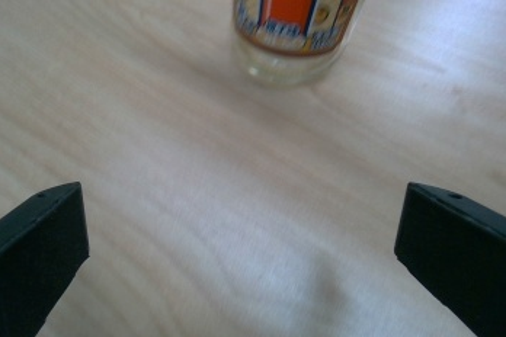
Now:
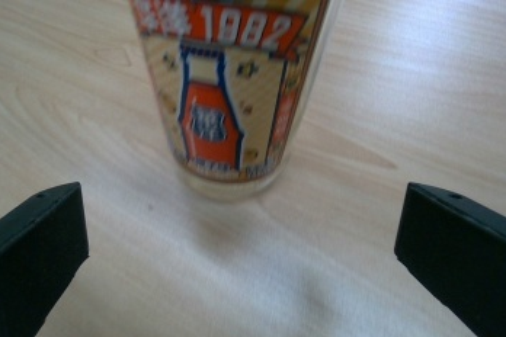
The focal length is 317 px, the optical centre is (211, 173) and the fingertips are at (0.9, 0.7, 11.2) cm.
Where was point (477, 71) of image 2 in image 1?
out of view
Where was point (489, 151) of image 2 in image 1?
out of view
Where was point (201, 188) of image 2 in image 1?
[259, 72]
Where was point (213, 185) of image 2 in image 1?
[273, 62]
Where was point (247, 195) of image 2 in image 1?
[300, 83]
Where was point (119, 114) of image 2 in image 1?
[179, 12]
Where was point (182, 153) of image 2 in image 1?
[254, 19]
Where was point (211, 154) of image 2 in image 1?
[285, 13]
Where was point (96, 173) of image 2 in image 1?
[157, 59]
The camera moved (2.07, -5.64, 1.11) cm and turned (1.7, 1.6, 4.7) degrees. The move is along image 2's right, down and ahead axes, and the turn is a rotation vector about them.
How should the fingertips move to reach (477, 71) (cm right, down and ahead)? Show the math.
Match in image 1: out of view, so can't triangulate
Estimated depth: about 19.2 cm
Right of the camera: about 16.3 cm
Down from the camera: about -6.3 cm
Offset = (right, down, depth) - fingertips = (16.3, -6.3, 19.2) - (0.9, 0.7, 11.2) = (15.4, -7.0, 8.0) cm
If I closed now, would that point be between the fingertips? no
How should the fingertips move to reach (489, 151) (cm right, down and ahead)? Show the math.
Match in image 1: out of view, so can't triangulate
Estimated depth: about 16.4 cm
Right of the camera = (x - centre x) * depth / focal length = (489 - 211) * 16.4 / 317 = 14.4 cm
Down from the camera = (y - centre y) * depth / focal length = (151 - 173) * 16.4 / 317 = -1.1 cm
Offset = (right, down, depth) - fingertips = (14.4, -1.1, 16.4) - (0.9, 0.7, 11.2) = (13.5, -1.8, 5.2) cm
If I closed now, would that point be between the fingertips? no
